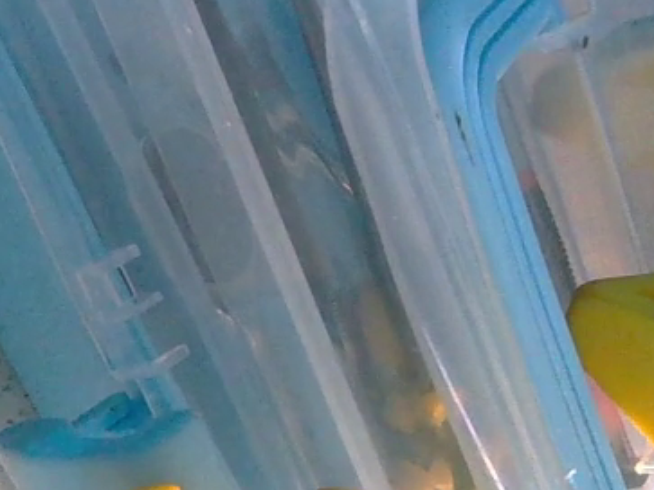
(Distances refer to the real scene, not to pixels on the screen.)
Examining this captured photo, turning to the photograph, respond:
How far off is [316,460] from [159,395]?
28mm

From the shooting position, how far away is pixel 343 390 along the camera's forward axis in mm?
106

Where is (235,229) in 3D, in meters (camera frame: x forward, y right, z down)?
(0.105, -0.014, -0.002)

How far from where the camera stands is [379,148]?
0.10 m

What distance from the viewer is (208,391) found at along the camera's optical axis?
0.376 ft

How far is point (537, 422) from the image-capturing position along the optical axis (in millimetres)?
107

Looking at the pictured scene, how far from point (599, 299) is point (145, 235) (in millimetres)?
79

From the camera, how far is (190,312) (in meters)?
0.11

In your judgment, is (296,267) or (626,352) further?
(626,352)

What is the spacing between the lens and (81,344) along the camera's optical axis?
0.13 metres

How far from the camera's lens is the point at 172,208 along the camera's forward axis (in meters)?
0.11

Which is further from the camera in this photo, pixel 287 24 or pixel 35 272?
pixel 35 272

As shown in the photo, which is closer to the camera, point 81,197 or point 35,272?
point 81,197

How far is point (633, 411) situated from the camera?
0.13 metres

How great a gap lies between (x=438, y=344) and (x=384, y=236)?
0.058ft

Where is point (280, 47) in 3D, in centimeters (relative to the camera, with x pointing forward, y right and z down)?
(10.7, -0.7, -3.0)

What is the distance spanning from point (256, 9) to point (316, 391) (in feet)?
0.19

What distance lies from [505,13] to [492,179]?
0.03 metres

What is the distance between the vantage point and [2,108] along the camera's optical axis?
0.342ft

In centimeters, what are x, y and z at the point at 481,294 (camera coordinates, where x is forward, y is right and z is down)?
(10.2, 2.1, 0.7)
